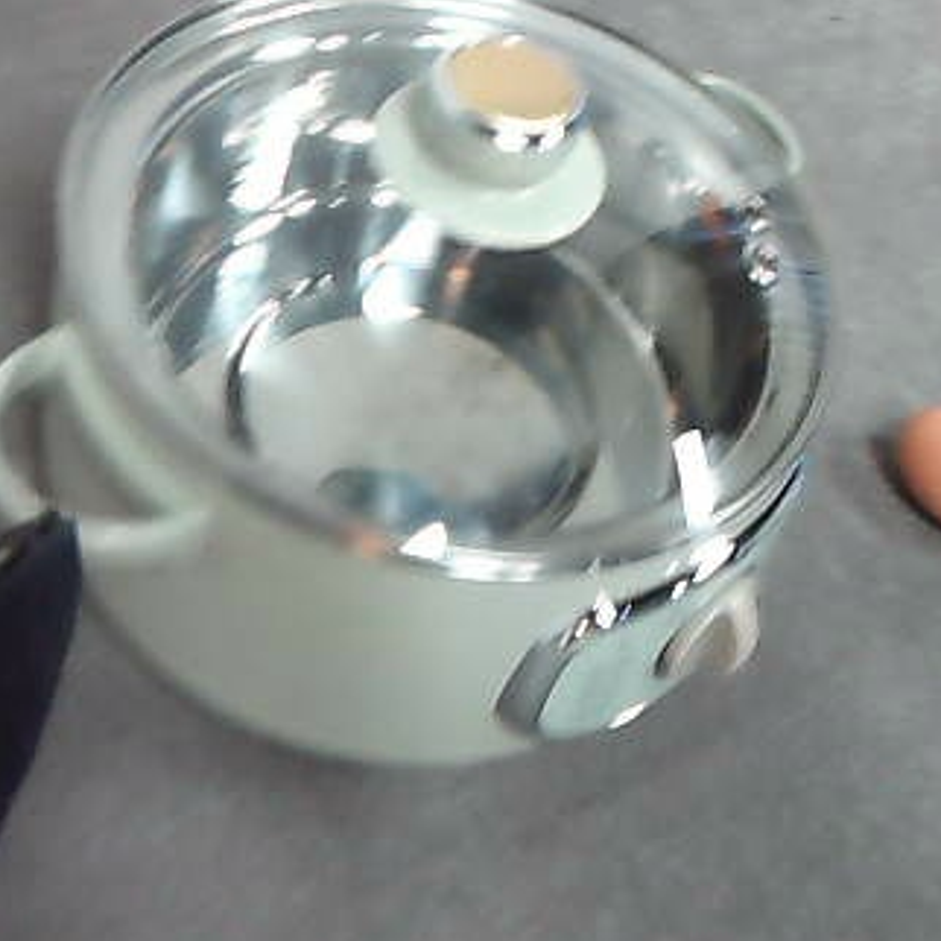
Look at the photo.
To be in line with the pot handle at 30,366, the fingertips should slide thirteen centimetres left.
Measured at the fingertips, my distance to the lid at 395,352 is thirty-eight centimetres.
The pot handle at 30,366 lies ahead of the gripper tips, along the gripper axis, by twenty-one centimetres.
